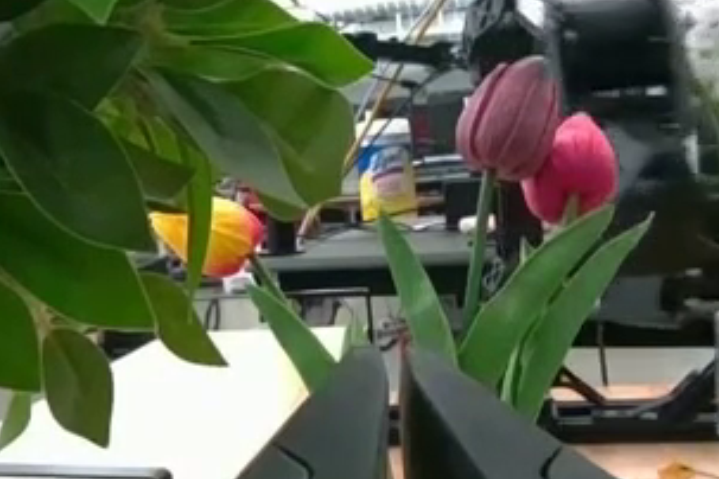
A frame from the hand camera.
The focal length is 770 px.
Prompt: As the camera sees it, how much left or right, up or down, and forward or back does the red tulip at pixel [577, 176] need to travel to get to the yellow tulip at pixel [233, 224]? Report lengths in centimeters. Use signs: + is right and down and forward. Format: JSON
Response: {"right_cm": -13.6, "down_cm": 1.8, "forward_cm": 2.6}

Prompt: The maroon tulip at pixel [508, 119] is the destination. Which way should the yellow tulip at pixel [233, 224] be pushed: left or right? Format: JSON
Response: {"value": "right"}

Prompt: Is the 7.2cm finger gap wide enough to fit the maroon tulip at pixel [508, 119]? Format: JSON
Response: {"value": true}

